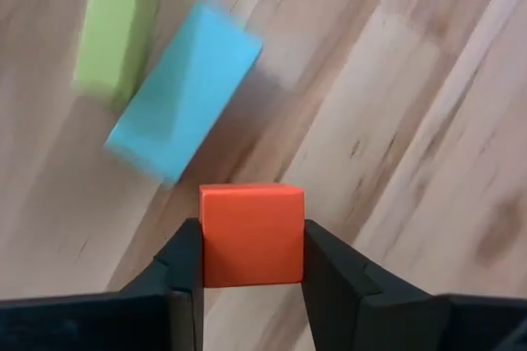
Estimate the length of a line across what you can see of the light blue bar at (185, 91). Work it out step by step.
True size ≈ 2.8 cm
Edges: (153, 70), (220, 114)
Apparent size = √((220 - 153)² + (114 - 70)²) = 80 px
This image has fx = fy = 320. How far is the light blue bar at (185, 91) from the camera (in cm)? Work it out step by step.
Depth = focal length × true size / apparent size = 320 × 2.8 / 80 = 11.2 cm
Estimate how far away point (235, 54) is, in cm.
11.7
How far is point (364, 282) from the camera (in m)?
0.066
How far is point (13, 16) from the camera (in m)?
0.120
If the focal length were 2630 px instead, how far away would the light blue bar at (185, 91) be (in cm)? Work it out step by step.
Depth = focal length × true size / apparent size = 2630 × 2.8 / 80 = 92.0 cm
